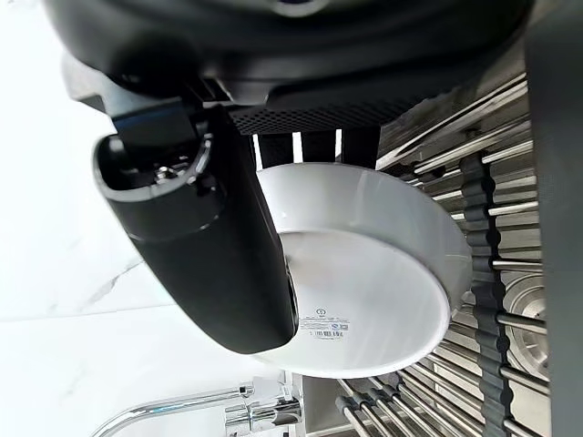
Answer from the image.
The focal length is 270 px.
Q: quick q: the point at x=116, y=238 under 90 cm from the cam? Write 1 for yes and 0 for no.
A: 1
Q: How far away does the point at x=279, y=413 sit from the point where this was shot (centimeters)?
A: Roughly 41.1 cm
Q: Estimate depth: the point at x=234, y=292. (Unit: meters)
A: Roughly 0.066 m
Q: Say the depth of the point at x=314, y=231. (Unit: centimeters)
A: Roughly 10.1 cm
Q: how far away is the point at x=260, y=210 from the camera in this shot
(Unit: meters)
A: Roughly 0.063 m
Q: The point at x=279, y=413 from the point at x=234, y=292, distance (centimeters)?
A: Roughly 43.6 cm
